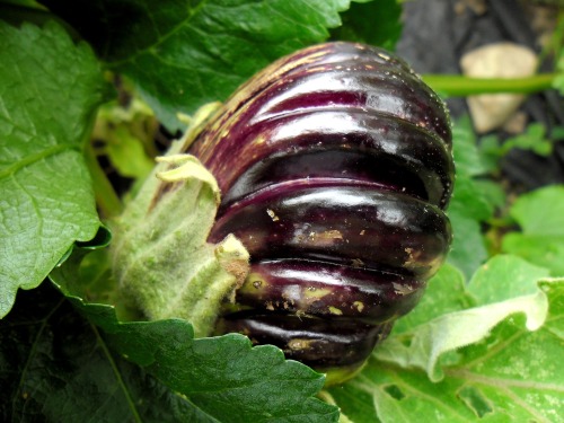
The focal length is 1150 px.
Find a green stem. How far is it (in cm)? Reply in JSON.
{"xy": [487, 85], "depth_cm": 55.7}
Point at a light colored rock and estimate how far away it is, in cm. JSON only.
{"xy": [496, 68], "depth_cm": 69.1}
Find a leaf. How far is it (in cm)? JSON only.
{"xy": [468, 202], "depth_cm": 46.7}
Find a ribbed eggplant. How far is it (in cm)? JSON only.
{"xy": [332, 199], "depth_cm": 33.5}
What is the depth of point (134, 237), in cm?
37.0
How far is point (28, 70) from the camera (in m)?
0.381
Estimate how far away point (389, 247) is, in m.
0.338
